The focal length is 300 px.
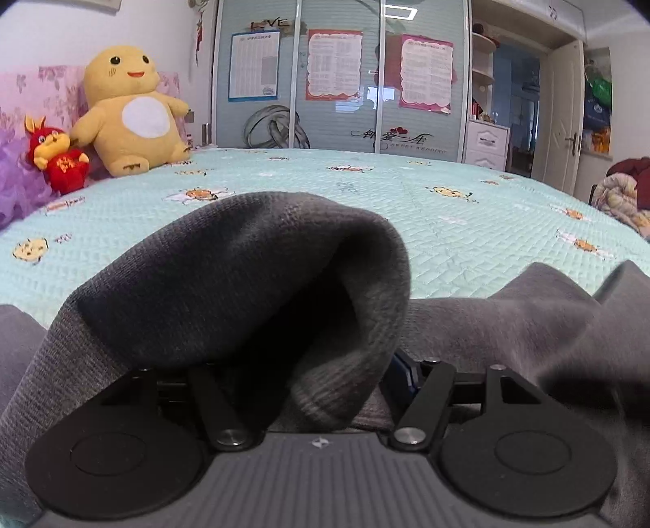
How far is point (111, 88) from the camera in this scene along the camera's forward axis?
758 mm

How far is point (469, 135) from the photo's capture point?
2000mm

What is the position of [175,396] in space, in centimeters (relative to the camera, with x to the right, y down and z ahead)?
(-4.6, 3.9, 8.3)

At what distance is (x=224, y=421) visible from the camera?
0.065 meters

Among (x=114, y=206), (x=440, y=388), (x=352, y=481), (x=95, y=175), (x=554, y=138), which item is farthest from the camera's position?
(x=554, y=138)

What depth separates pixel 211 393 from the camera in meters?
0.079

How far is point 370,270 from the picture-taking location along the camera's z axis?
96 mm

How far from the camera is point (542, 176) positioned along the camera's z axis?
2376 mm

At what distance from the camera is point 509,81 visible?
3.217 m

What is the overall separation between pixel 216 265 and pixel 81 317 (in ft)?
0.175

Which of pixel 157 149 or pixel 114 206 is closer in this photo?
pixel 114 206

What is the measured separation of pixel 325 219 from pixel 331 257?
0.012 metres

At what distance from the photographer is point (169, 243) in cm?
8.2

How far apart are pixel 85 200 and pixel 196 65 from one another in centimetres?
187.1

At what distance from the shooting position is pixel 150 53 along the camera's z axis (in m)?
1.231

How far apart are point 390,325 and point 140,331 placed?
3.20 inches

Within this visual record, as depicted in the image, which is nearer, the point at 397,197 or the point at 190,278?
the point at 190,278

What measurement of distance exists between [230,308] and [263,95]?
249.2 centimetres

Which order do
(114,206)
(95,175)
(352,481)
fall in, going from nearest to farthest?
1. (352,481)
2. (114,206)
3. (95,175)

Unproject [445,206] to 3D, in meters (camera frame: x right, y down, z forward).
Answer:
(0.254, -0.141, 0.564)

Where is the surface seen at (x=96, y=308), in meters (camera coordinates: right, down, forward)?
(-0.073, 0.011, 0.079)

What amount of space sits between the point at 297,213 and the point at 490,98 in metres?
3.171

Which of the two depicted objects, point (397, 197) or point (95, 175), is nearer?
point (397, 197)
